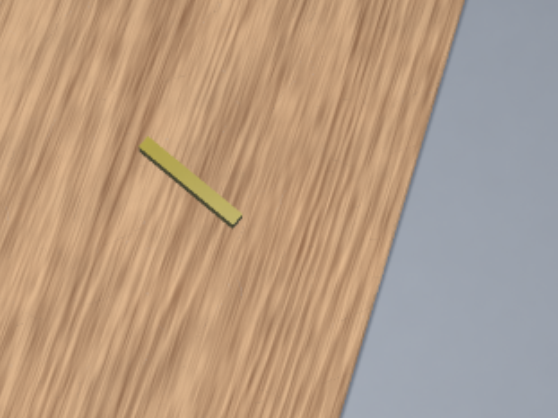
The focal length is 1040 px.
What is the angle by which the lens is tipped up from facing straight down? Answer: 16°.
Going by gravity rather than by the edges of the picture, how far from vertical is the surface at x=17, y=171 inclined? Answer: 90°.
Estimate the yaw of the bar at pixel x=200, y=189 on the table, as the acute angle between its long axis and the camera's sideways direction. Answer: 40°.
